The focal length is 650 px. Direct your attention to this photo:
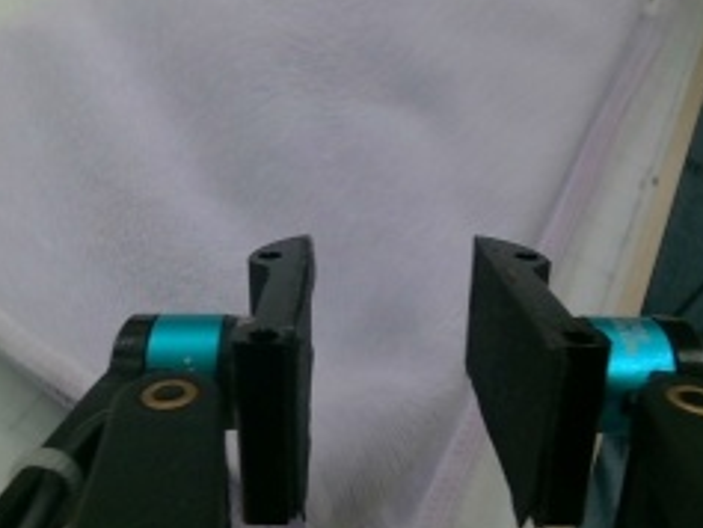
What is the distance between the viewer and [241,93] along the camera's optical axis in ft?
0.703

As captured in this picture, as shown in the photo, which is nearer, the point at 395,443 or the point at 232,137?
the point at 395,443

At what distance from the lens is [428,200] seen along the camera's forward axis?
21.1cm

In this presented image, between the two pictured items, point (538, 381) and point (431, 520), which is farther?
point (431, 520)

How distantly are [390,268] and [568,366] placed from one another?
118 millimetres

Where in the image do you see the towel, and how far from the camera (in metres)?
(295, 96), 0.220 metres

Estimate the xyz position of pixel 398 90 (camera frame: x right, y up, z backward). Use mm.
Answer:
(17, 63, -235)

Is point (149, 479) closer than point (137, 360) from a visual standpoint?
Yes

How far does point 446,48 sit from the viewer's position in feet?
0.833

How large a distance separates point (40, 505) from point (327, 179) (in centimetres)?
15.7

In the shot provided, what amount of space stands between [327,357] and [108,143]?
0.092 metres

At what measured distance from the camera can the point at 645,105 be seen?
0.270m

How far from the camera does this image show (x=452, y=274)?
0.194m

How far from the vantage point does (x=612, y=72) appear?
0.274 m

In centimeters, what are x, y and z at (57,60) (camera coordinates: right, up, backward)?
(-9.3, 6.4, -20.0)

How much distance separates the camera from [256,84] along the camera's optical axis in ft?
0.714

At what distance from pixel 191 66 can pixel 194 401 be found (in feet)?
0.561

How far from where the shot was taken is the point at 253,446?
0.256 ft
